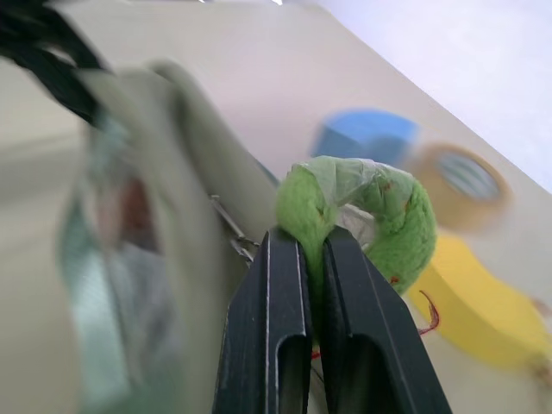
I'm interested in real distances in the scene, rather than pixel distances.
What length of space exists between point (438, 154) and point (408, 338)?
392 millimetres

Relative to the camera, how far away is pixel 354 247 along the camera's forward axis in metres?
0.076

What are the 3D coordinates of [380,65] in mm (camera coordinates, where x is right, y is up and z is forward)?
(202, 261, 627)

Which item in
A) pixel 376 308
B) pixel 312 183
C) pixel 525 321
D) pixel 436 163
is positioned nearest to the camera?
pixel 376 308

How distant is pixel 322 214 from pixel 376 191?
2.8cm

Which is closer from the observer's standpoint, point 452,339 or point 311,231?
point 311,231

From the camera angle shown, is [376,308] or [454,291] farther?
[454,291]

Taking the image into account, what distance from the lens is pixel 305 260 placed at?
75mm

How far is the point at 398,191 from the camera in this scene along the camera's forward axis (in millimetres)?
103

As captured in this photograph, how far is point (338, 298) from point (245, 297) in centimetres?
1.8

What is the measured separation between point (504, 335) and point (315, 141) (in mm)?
274

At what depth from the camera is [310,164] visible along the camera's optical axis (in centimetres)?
9.3

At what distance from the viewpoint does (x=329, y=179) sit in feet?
0.300

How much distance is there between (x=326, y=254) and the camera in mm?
74

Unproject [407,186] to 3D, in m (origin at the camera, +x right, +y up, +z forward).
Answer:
(0.042, 0.006, 0.104)

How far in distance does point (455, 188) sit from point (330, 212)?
0.339m

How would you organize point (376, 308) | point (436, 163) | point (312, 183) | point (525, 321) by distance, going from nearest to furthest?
point (376, 308), point (312, 183), point (525, 321), point (436, 163)

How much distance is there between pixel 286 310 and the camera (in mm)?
61

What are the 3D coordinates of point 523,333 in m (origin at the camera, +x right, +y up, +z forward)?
(0.203, -0.102, 0.270)

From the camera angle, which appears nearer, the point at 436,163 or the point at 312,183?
the point at 312,183

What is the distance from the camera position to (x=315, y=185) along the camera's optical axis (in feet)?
0.279

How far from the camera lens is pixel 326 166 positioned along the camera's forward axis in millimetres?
95

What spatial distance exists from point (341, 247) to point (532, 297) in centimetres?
37.1
